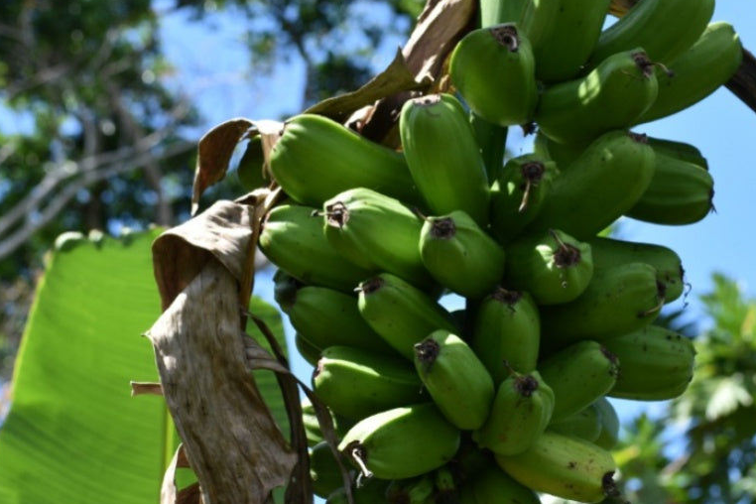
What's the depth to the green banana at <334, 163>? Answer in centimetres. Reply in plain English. About 123 cm from the camera.
